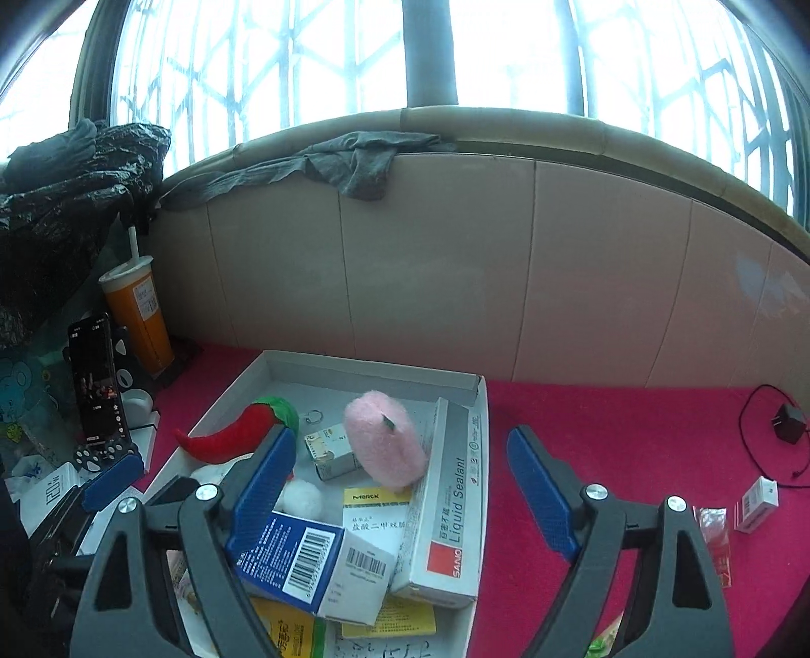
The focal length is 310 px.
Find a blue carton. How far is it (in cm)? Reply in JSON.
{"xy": [299, 557], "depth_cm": 12.7}
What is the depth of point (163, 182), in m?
0.325
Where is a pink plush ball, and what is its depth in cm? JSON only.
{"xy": [388, 443], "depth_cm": 19.5}
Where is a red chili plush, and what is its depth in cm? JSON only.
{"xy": [228, 436], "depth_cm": 23.7}
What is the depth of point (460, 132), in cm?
26.1
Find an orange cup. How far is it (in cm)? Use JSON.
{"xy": [137, 314], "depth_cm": 29.8}
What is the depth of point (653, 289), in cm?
26.3
